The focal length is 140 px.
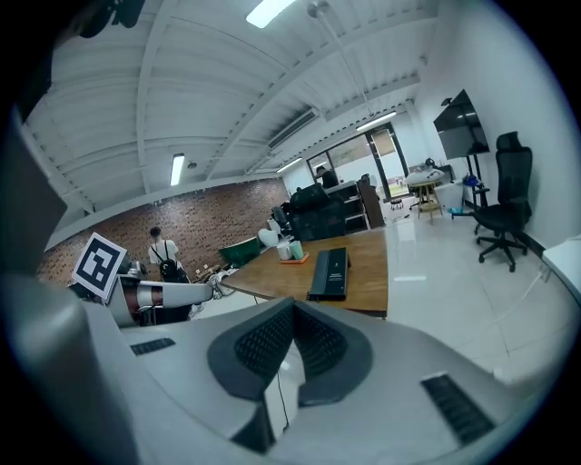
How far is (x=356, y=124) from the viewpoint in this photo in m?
3.320

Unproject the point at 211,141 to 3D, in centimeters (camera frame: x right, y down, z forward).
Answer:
(-158.3, -177.5, 216.1)

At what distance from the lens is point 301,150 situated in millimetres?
4591

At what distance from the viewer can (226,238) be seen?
12.307 ft

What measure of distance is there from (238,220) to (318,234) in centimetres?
364.1

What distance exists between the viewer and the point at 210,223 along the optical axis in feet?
11.394

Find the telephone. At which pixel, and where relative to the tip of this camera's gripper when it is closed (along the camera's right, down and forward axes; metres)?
(329,272), offset (0.135, 0.083, 0.339)

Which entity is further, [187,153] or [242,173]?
[242,173]

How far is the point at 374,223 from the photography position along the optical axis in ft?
6.690

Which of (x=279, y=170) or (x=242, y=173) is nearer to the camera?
(x=242, y=173)

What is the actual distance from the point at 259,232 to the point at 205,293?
444.7cm

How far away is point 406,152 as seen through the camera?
291.0 cm

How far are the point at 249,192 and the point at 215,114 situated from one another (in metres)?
2.999

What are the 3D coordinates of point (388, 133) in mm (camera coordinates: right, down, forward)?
(2873, -2969, 3078)

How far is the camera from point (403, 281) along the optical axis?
1.056 metres

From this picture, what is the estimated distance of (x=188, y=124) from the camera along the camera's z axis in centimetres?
151.7

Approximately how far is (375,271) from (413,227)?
224.0 cm
